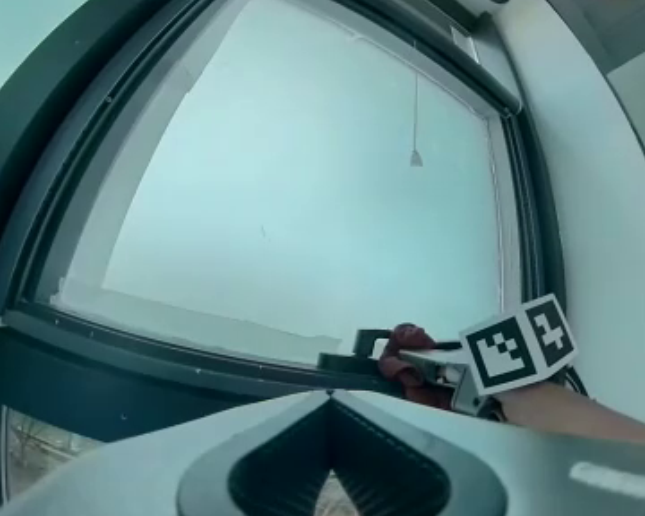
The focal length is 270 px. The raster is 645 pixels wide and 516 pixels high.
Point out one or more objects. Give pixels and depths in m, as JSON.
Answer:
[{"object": "cloth", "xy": [409, 344], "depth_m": 0.332}]

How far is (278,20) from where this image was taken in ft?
1.54

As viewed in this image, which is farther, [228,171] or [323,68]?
[323,68]

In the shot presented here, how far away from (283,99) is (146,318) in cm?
39.7

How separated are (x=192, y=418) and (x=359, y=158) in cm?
44.7

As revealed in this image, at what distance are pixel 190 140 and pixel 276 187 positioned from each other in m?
0.14

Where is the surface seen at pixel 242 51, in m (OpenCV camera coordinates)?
(-0.143, -0.377, 0.414)

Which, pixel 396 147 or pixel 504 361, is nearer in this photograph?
pixel 504 361

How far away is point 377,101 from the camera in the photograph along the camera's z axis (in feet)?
1.70

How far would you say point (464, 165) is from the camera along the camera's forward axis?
59.9cm

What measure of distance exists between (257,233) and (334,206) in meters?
0.13

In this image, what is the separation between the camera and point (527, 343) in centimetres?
18.5

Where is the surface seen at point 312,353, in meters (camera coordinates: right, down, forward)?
(-0.013, 0.128, 0.348)

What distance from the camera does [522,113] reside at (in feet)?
2.12

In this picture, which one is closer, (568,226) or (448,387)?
(448,387)

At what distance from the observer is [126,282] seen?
27.8cm

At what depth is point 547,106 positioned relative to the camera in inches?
23.97

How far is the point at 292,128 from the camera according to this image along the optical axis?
1.371ft
